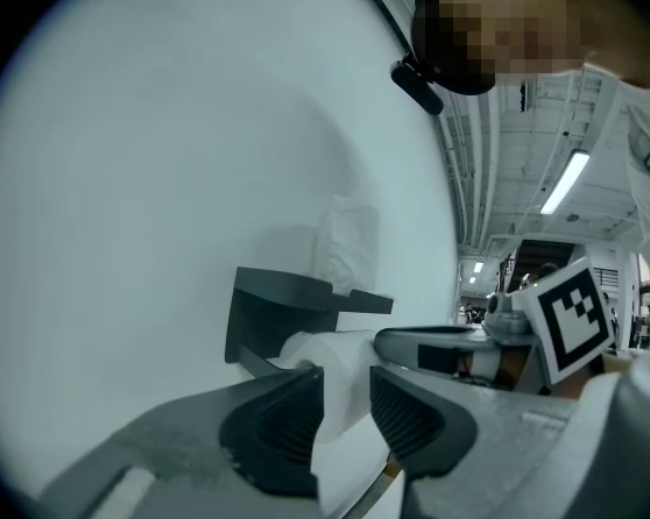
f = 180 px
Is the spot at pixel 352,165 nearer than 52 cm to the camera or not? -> yes
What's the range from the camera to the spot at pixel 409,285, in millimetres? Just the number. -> 554
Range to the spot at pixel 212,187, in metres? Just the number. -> 0.144
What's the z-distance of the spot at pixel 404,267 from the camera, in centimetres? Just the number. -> 50.8
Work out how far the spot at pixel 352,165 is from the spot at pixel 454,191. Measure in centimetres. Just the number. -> 223.7
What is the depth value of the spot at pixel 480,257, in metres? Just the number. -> 2.985
